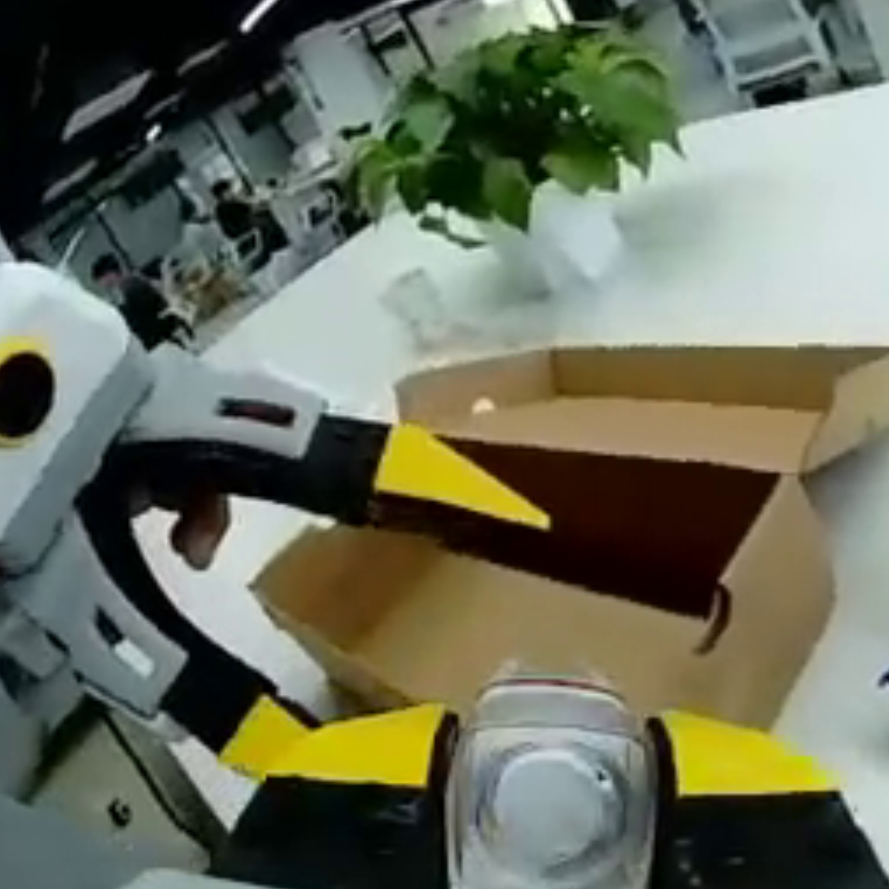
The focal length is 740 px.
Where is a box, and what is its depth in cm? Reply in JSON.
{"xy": [593, 502], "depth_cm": 39.1}
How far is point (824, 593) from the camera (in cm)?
31.4
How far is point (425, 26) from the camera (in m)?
5.755
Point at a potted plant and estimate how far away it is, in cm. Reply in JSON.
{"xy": [519, 138], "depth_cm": 72.9}
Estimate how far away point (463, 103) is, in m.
0.685
